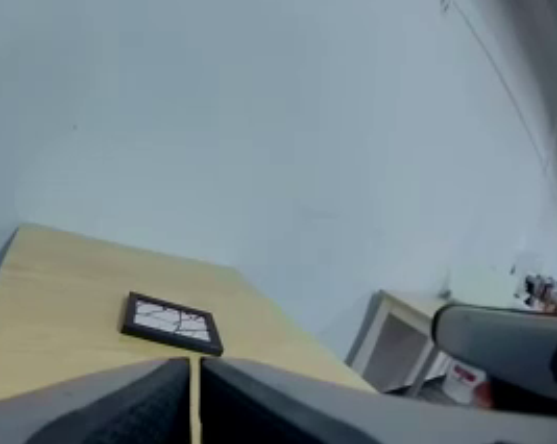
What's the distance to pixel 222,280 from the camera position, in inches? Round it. approximately 31 in
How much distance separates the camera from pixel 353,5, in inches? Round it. approximately 37 in
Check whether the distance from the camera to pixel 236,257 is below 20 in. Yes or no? no
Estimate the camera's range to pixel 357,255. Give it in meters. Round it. approximately 1.26 m
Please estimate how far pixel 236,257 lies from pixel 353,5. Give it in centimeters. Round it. approximately 91 cm
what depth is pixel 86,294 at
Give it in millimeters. approximately 425 mm
